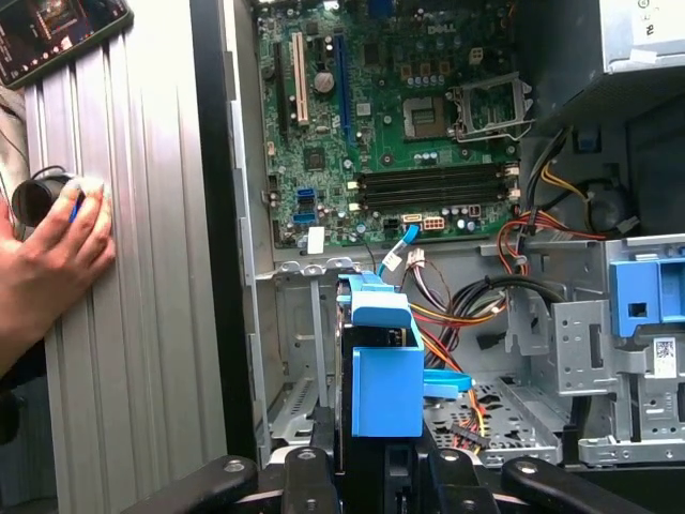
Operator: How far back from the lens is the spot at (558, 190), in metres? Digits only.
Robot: 0.410
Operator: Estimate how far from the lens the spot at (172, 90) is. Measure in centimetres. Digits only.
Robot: 44.7
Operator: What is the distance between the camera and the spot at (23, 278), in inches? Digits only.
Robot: 16.0
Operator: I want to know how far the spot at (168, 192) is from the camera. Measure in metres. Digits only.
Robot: 0.452
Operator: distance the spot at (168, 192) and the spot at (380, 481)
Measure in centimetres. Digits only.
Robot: 41.0
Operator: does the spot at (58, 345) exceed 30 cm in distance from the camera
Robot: Yep
